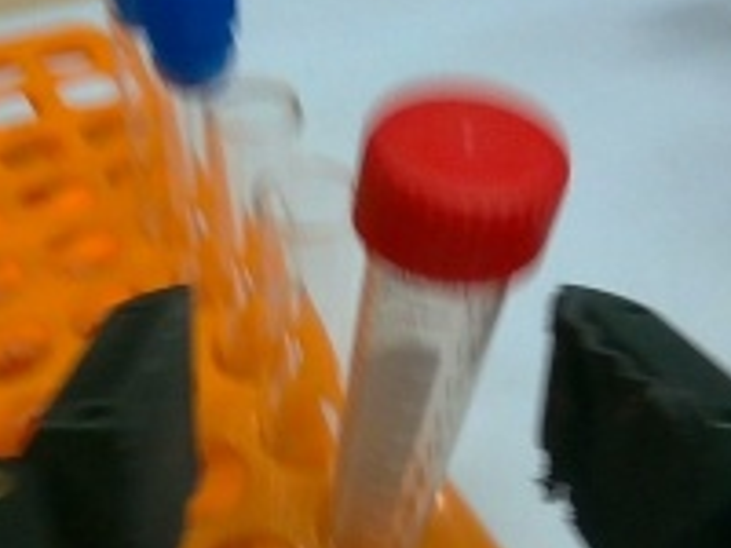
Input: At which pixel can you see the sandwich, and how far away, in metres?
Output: sandwich not found
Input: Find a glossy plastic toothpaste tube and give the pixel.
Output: not found
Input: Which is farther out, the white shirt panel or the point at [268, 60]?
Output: not in view
